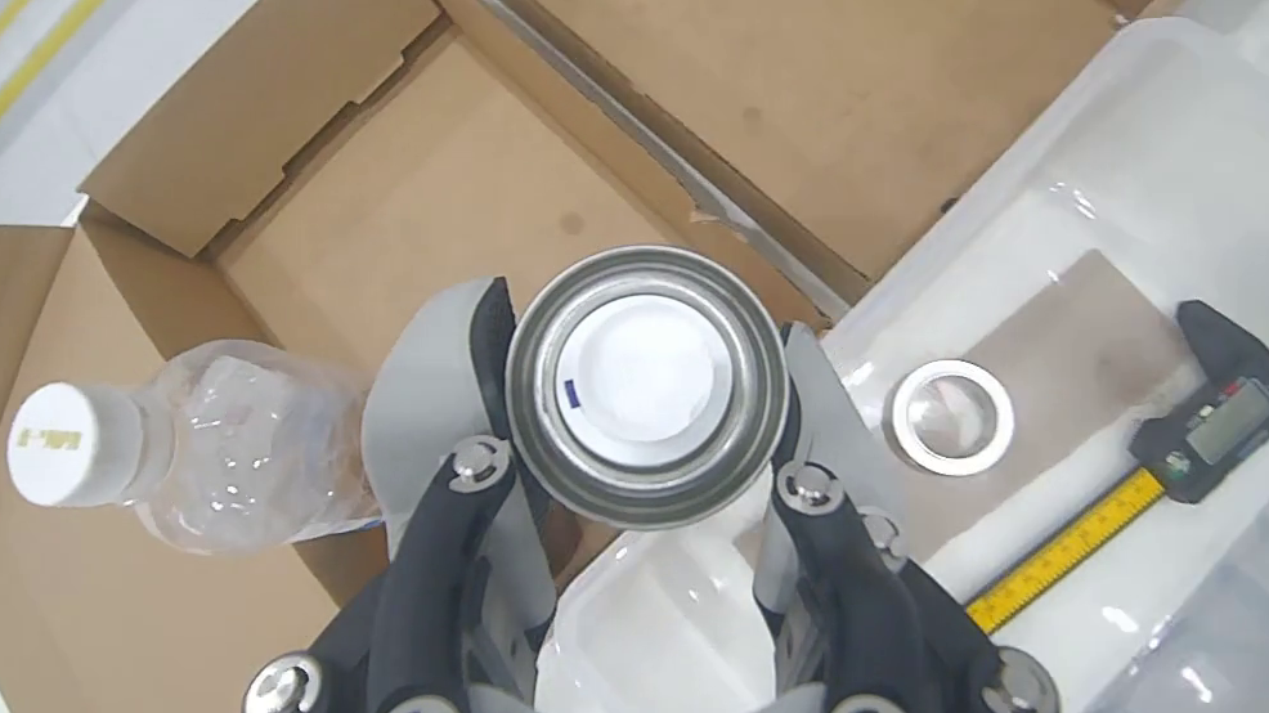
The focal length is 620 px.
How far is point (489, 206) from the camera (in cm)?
33.3
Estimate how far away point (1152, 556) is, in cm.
25.0
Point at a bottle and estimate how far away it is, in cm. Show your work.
Position in the image: (237, 449)
Endpoints: (178, 356), (201, 552)
Span in the image = sqrt((201 - 178)^2 + (552 - 356)^2) = 197 px
Physical span: about 5.8 cm
Distance from the camera = focal length * physical span / span in the image = 620 * 5.8 / 197 = 18.3 cm
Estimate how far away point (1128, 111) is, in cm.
23.7
